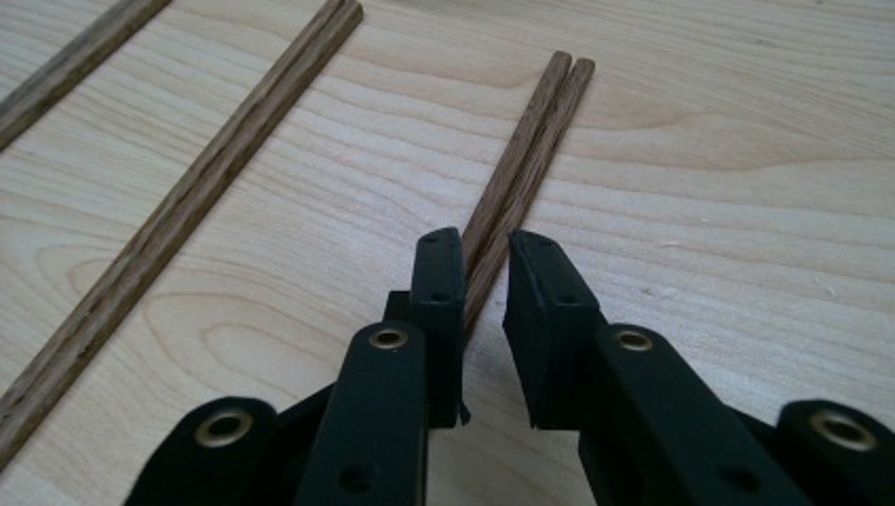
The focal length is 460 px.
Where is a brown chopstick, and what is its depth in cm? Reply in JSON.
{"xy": [520, 186], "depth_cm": 14.3}
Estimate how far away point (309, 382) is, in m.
0.120
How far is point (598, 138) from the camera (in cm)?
15.1
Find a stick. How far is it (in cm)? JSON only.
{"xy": [51, 374], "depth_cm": 12.2}
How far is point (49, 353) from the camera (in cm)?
12.5
